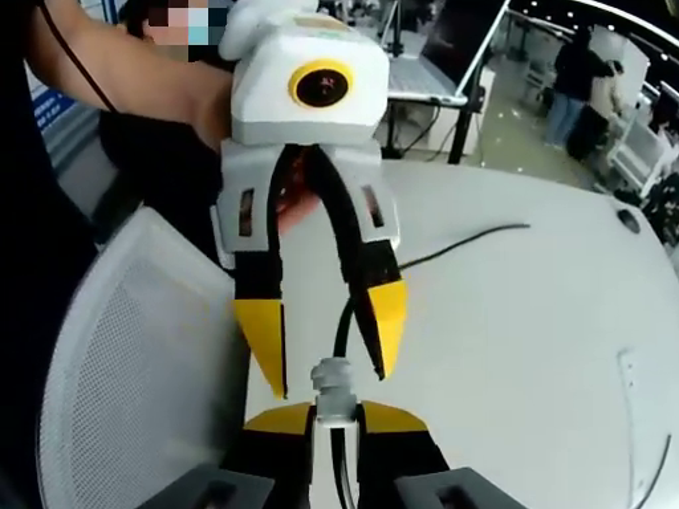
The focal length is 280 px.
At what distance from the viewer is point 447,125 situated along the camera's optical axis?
67.53 inches

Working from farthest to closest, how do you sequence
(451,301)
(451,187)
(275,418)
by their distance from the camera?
(451,187)
(451,301)
(275,418)

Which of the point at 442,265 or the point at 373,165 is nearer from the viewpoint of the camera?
the point at 373,165

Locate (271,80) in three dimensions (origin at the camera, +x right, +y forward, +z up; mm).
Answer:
(-27, 97, 72)

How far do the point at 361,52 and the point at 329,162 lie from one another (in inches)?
2.56

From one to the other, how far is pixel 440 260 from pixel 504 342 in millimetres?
147

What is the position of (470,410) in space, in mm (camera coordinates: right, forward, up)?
(148, 253, -171)

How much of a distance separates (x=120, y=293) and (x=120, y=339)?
0.154ft

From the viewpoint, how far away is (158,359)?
238mm

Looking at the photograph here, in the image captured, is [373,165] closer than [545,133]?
Yes

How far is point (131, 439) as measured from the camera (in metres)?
0.171

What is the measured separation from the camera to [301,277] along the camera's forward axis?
1.192 feet

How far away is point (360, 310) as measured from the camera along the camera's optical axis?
140 mm

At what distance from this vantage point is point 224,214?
0.126m

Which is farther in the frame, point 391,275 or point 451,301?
point 451,301

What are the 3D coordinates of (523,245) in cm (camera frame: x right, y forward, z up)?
(31.5, 40.7, 1.8)

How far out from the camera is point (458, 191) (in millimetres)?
485

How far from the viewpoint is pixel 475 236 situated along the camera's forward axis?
41.5 cm

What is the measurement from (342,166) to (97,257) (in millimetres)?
252

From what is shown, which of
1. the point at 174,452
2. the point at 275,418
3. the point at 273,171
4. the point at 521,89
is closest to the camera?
the point at 275,418

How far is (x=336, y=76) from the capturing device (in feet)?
0.327

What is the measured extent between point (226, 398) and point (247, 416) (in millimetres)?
48

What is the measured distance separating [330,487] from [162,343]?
9.15 inches
